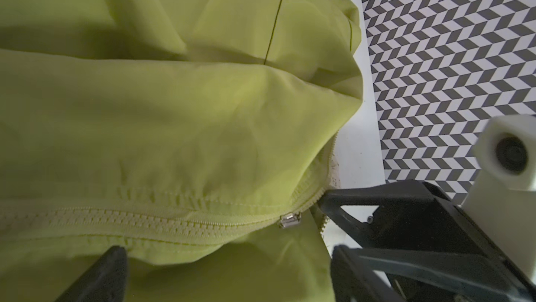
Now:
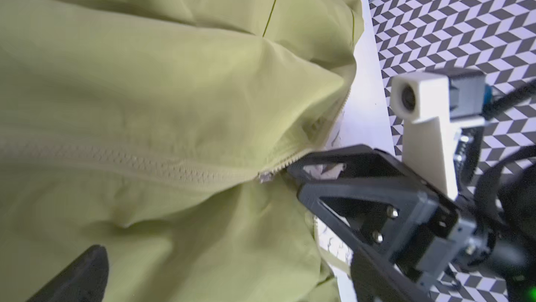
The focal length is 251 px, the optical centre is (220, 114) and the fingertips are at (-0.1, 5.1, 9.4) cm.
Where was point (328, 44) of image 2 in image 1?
[332, 57]
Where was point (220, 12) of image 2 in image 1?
[218, 34]
